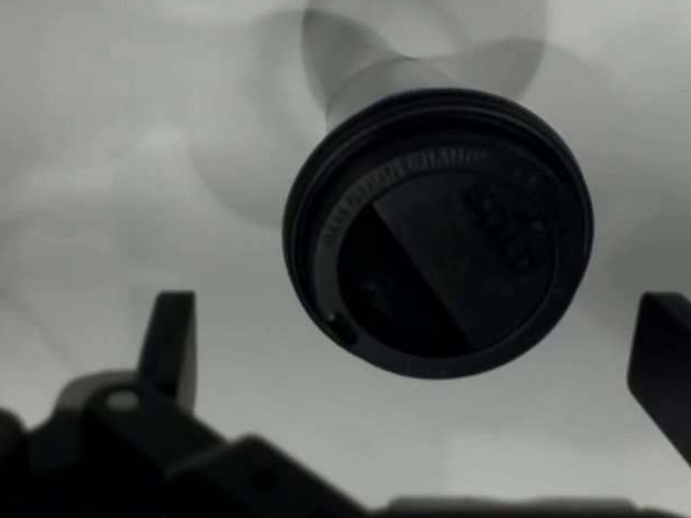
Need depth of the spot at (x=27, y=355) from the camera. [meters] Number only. 0.33
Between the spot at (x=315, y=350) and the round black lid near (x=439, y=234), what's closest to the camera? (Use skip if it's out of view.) round black lid near (x=439, y=234)
